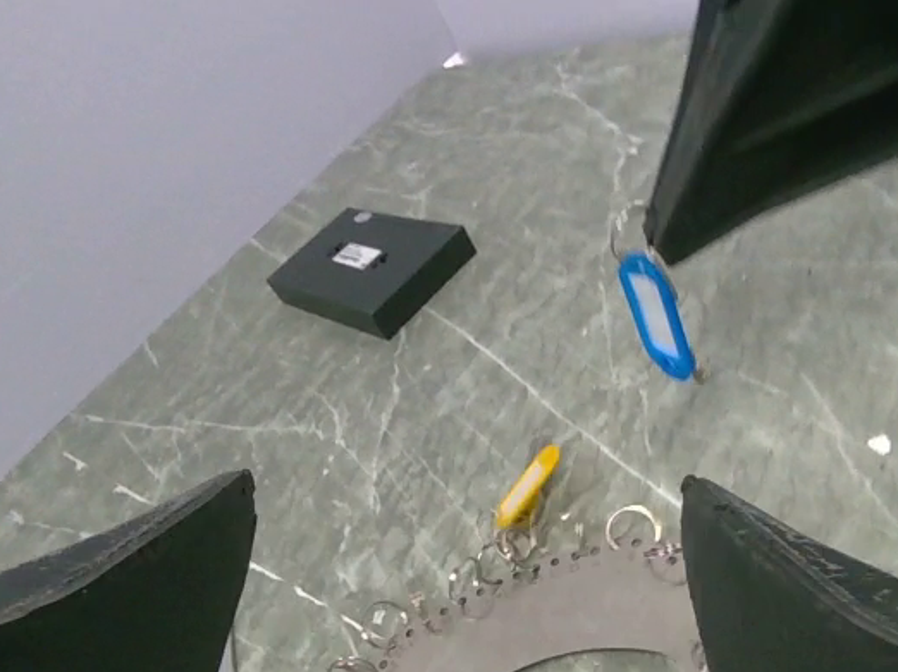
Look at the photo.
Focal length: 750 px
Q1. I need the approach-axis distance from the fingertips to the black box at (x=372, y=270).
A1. 34.8 centimetres in the pointing direction.

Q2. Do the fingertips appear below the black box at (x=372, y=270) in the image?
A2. Yes.

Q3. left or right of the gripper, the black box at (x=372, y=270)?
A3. Left!

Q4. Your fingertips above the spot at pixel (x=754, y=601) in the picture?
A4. Yes.

